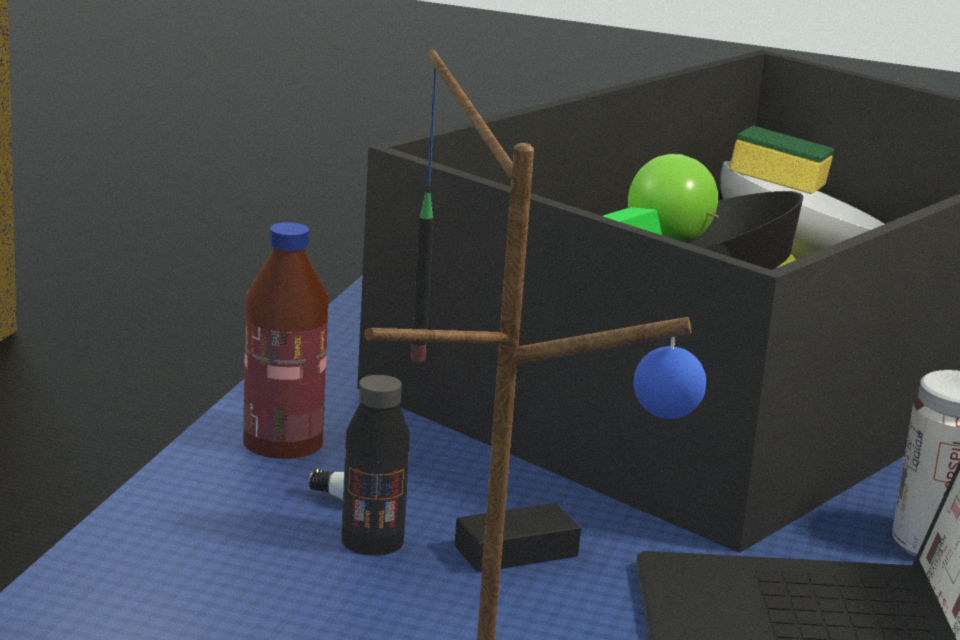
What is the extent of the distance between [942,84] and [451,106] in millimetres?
1627

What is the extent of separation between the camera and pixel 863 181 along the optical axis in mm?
1942

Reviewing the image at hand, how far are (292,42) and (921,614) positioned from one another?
462.4 centimetres

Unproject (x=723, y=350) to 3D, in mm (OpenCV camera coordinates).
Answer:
(178, 22, 1376)

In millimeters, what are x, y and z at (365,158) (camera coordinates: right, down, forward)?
(-283, -399, 4655)

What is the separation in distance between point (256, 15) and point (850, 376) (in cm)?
479.3

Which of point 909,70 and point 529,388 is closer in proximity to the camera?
point 529,388

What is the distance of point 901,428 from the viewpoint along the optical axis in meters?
1.57

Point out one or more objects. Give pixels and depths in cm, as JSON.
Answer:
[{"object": "sponge", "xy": [781, 159], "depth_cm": 182.1}, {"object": "bottle", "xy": [376, 470], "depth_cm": 134.5}]

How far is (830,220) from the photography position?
5.888 ft

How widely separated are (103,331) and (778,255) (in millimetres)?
2124

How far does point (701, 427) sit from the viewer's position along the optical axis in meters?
1.41

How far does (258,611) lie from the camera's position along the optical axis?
1.29 meters

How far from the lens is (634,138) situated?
184.3 cm

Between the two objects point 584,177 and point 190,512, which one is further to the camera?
point 584,177

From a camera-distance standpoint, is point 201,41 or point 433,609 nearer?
point 433,609

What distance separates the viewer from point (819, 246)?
1813 mm

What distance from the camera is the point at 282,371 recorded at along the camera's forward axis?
1480 millimetres
